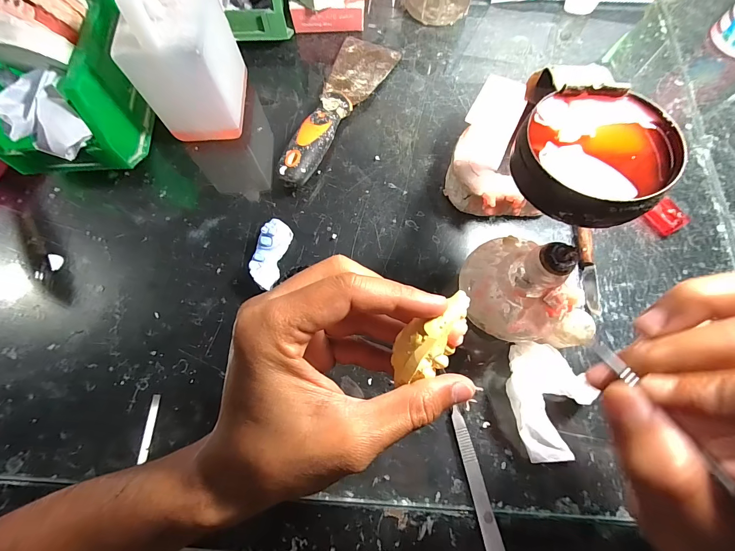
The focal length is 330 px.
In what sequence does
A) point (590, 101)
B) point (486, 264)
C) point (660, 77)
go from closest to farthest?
1. point (590, 101)
2. point (486, 264)
3. point (660, 77)

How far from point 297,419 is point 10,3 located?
345mm

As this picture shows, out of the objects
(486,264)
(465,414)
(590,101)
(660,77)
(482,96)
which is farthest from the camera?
(660,77)

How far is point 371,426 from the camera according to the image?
14.1 centimetres

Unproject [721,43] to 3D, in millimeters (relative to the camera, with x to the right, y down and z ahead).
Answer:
(385, -252, 357)

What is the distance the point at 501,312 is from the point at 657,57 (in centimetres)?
37.3

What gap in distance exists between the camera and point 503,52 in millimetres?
363

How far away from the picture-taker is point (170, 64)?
0.255 metres

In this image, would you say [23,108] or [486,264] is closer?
[486,264]

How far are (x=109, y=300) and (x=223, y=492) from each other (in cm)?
21.8

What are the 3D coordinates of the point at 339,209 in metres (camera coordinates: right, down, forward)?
(-0.026, -0.062, 0.308)

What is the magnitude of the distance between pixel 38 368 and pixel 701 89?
678 millimetres

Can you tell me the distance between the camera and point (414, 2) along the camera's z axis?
0.362m

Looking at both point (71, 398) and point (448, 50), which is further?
point (448, 50)

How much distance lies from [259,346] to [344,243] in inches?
6.85

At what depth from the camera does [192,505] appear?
148 mm

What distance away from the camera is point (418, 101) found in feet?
1.135

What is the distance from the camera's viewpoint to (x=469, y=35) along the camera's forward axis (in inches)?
14.62

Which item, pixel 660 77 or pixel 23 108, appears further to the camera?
pixel 660 77

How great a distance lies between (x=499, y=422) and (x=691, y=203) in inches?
10.60

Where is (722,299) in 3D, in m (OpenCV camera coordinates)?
(0.132, 0.009, 0.122)

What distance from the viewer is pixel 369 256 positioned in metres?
0.292

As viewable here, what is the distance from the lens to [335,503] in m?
0.235
